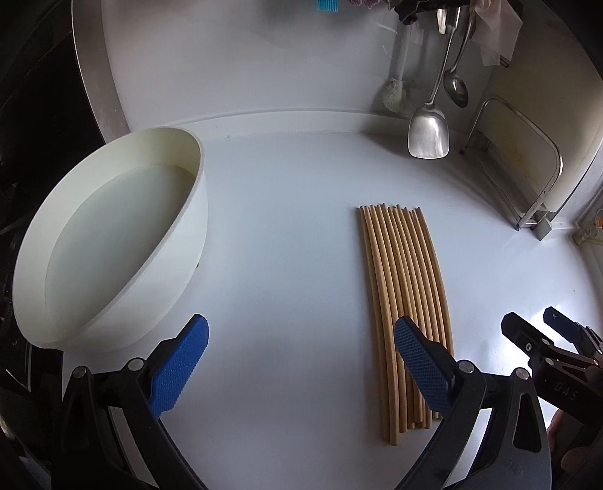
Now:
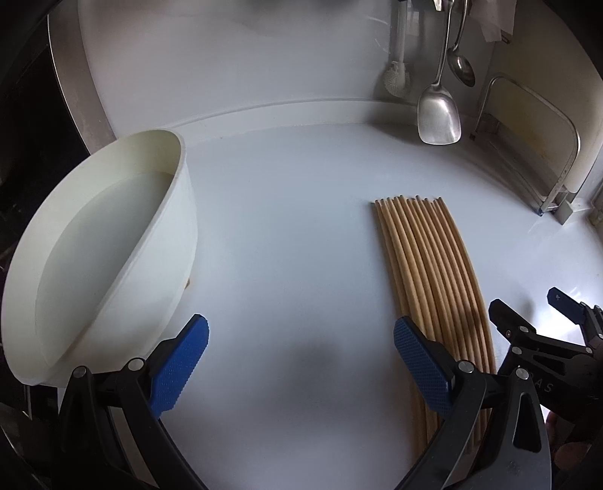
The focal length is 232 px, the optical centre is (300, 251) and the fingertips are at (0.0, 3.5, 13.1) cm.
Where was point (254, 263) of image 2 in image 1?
[252, 260]
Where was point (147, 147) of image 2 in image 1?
[162, 142]
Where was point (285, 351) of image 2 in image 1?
[273, 347]
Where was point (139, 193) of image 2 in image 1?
[151, 183]
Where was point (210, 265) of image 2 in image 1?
[213, 260]
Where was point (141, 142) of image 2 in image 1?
[158, 137]
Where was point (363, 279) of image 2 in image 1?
[344, 280]
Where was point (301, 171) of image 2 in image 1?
[299, 175]
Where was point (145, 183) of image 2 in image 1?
[158, 174]
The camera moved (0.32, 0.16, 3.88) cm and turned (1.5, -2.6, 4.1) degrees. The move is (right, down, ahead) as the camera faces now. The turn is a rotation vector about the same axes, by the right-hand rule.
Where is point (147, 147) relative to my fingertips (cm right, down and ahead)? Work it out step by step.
Same point in image 1: (162, 142)
Lens distortion: too large to triangulate
Depth ≈ 21.0 cm
Right of the camera ≈ -18.2 cm
Down from the camera ≈ -12.4 cm
From the fingertips = (right, down, depth) - fingertips = (-18.2, -12.4, 21.0) - (0.0, 3.5, 13.1) = (-18.2, -15.9, 7.9) cm
If I closed now, would that point be between the fingertips? no
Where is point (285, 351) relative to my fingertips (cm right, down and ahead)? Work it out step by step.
Same point in image 1: (273, 347)
Lens distortion: too large to triangulate
Depth ≈ 14.4 cm
Right of the camera ≈ -1.0 cm
Down from the camera ≈ 6.6 cm
From the fingertips = (right, down, depth) - fingertips = (-1.0, 6.6, 14.4) - (0.0, 3.5, 13.1) = (-1.0, 3.1, 1.3) cm
If I closed now, would that point be between the fingertips? no
